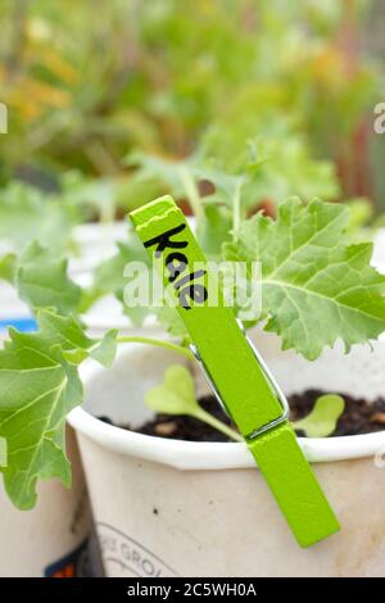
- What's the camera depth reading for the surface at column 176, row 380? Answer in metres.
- approximately 0.274 m
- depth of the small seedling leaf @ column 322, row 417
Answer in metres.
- approximately 0.265 m
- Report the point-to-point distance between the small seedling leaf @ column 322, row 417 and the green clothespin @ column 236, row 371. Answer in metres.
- approximately 0.036 m
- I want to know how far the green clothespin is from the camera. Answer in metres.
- approximately 0.237 m
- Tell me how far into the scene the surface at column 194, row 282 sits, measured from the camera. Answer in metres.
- approximately 0.234 m
